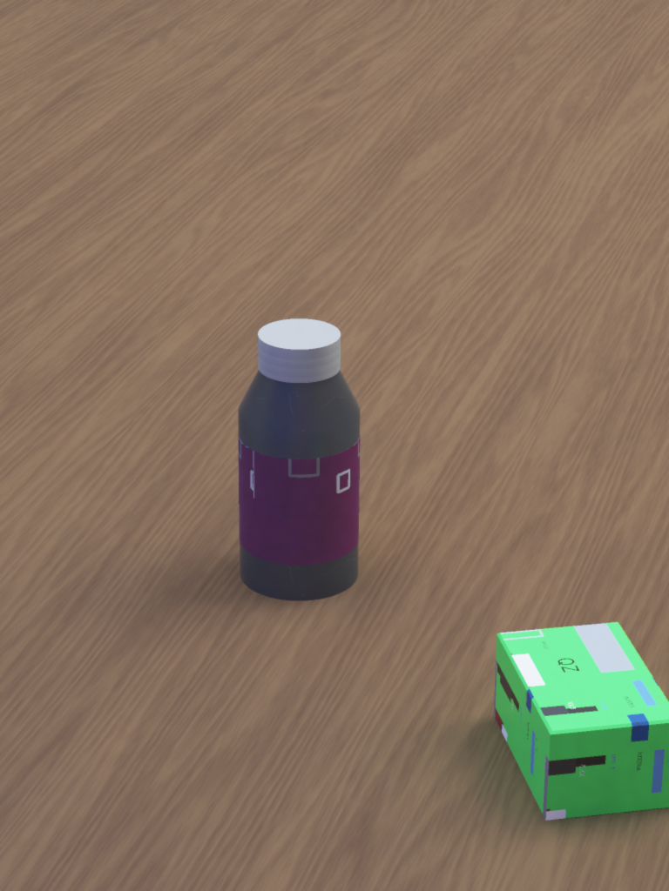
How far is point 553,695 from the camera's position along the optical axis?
0.744m

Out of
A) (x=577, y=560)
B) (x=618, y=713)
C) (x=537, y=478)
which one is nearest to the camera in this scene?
(x=618, y=713)

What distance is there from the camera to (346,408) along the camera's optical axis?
85.1 centimetres

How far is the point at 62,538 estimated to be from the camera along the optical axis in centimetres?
91.5

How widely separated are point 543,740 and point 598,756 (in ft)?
0.058

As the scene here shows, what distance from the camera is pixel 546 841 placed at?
72.8 cm

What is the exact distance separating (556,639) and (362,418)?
0.866 ft

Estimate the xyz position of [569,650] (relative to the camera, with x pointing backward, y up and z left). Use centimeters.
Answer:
(-77.1, -6.7, -7.7)

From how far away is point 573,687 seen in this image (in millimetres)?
749

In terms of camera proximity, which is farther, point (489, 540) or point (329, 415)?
point (489, 540)

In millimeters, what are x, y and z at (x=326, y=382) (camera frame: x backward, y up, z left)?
(-845, 23, 3)

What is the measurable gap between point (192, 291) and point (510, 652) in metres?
0.437

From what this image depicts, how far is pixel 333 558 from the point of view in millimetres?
867

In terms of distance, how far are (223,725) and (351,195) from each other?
0.563 metres

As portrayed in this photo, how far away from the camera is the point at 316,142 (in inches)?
54.69

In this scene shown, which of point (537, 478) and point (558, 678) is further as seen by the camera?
point (537, 478)

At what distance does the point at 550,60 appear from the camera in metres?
1.559

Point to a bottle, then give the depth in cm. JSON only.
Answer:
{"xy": [299, 466], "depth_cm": 84.7}
